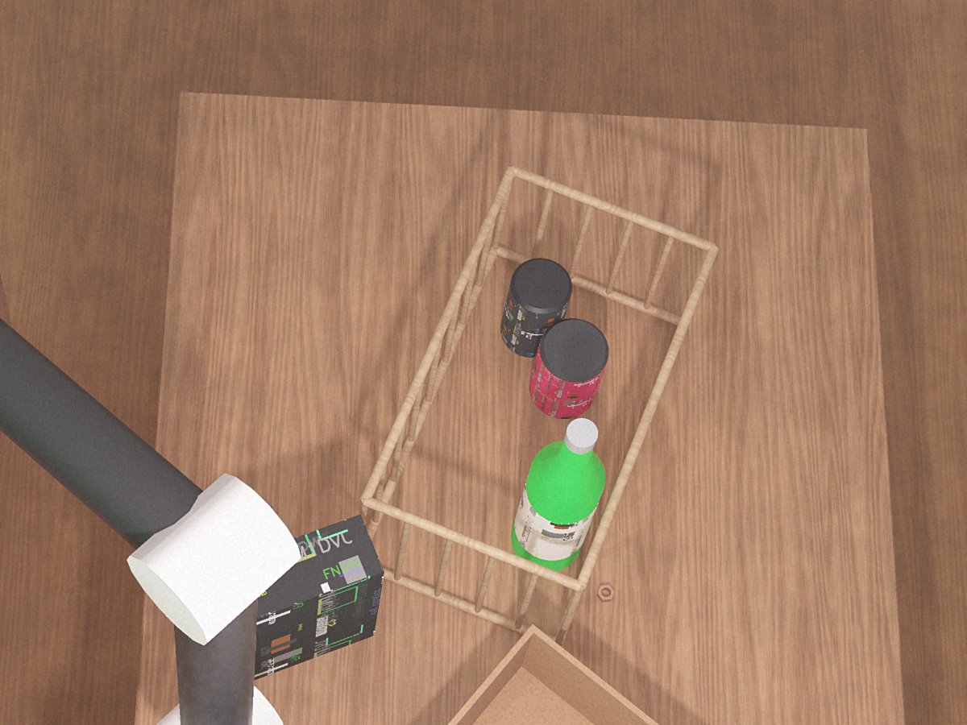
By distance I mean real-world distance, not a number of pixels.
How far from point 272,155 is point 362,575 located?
61.4 centimetres

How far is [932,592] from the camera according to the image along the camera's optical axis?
10.769 ft

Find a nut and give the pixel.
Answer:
(603, 598)

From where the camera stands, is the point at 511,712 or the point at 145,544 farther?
the point at 511,712

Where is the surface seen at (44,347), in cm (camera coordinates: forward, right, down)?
(331.1, -61.3, -2.1)

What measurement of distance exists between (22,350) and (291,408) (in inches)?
30.15

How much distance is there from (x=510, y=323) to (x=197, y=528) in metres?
0.894

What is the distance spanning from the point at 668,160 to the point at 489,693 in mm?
694

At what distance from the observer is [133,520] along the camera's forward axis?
5.708 ft

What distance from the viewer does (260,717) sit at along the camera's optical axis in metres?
2.183

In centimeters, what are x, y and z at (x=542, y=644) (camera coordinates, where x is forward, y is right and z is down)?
(236.8, 5.9, 28.2)

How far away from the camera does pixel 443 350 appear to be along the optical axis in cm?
260.6

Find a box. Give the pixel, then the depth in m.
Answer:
(320, 598), 2.274 m

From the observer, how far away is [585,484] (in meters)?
2.323

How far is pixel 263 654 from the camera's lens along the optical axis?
2365 mm

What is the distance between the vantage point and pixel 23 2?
11.585 ft

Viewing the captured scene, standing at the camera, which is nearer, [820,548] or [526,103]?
[820,548]

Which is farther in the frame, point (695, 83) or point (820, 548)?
point (695, 83)

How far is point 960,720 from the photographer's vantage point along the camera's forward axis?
3211 mm
